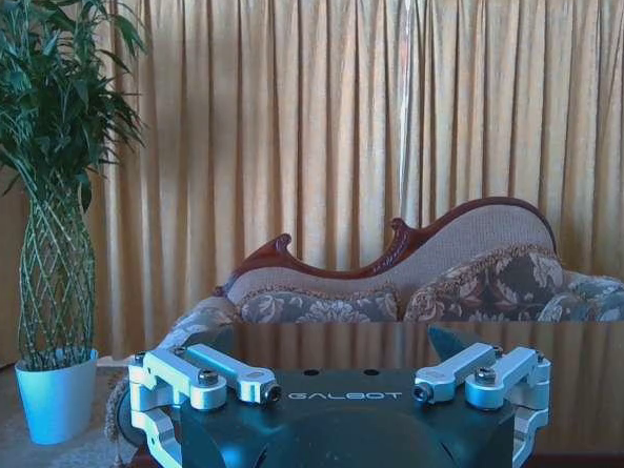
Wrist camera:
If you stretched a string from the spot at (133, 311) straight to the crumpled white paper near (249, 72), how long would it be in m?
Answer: No crumpled white paper visible
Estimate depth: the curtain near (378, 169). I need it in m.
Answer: 2.54m
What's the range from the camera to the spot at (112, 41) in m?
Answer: 2.42m
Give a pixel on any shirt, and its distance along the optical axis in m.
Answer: No shirt in view
